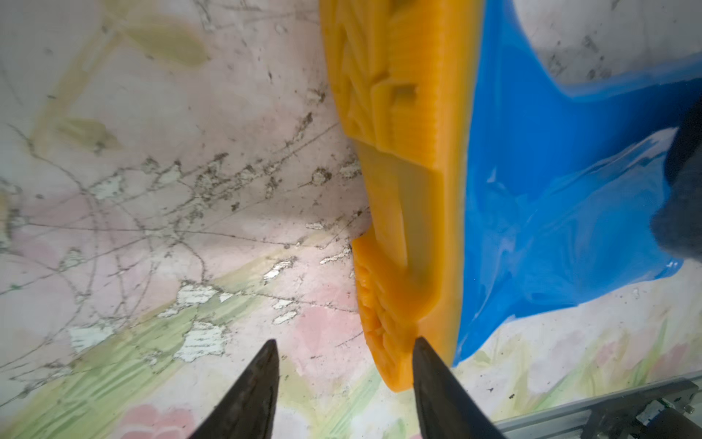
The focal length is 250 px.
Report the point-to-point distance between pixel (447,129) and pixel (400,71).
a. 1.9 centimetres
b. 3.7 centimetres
a
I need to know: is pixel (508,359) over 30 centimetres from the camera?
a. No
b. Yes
a
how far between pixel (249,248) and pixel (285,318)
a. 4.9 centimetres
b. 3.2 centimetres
a
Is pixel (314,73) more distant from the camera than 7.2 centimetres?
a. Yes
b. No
a
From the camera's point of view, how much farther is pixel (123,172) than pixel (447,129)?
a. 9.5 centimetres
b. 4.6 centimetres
b
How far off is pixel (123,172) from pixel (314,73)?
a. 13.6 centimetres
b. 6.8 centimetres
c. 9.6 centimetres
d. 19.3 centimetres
c
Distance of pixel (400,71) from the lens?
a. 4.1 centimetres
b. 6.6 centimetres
b
